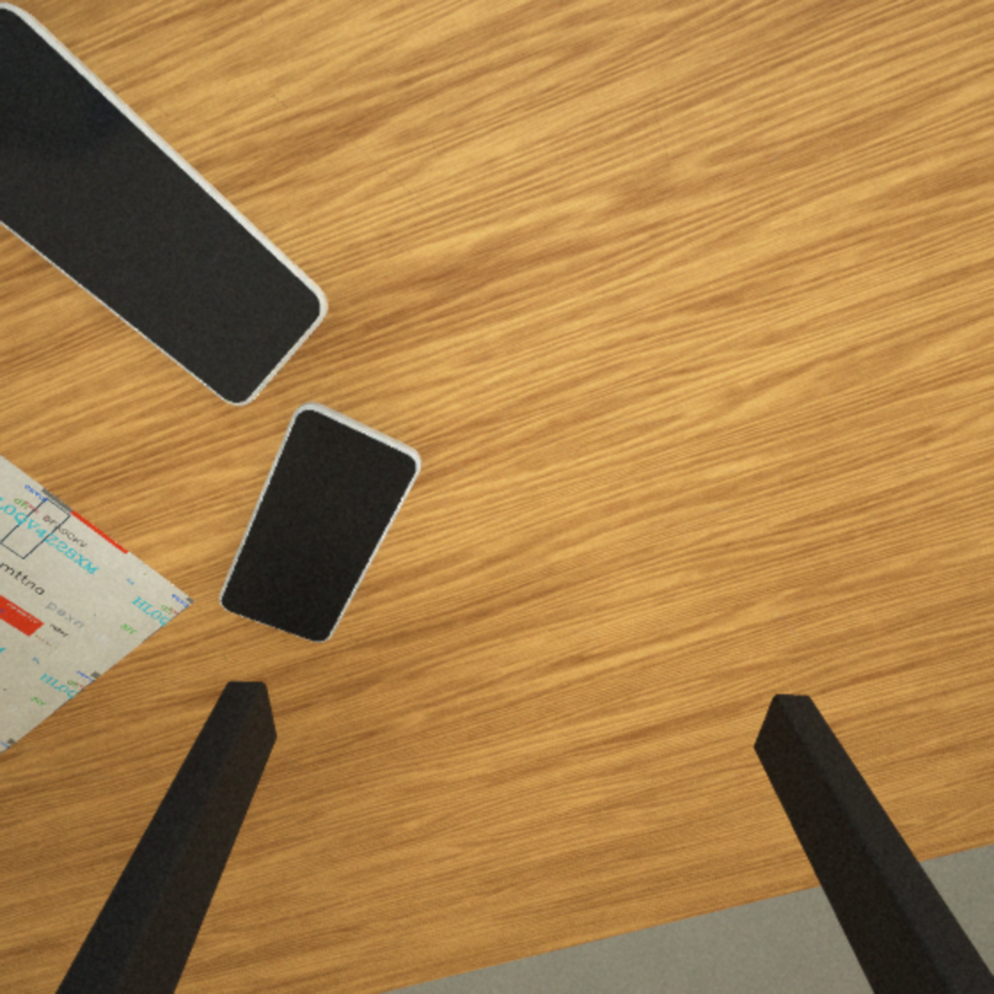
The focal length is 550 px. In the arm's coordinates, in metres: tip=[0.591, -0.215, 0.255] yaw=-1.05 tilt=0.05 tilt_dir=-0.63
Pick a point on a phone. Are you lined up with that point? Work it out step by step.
Phone: at (318, 522)
Where the gripper would land: (486, 414)
Error right in the image ≈ -0.089 m
Error up in the image ≈ -0.061 m
Image right, in the arm's axes = (cos(yaw), sin(yaw)) = (cos(-1.05), sin(-1.05)) = (0.498, -0.867)
Image up, in the arm's axes = (-sin(yaw), cos(yaw)) = (0.867, 0.498)
Move = error right × image right + error up × image up = -0.089 × (0.498, -0.867) + (-0.061) × (0.867, 0.498) = (-0.097, 0.047) m
New position = tip + move = (0.591, -0.215) + (-0.097, 0.047) = (0.494, -0.168) m
Distance to move = √((-0.097)² + 0.047²) = 0.108 m
Lined up (within 0.02 m)? 0.108 ≥ 0.02, so no
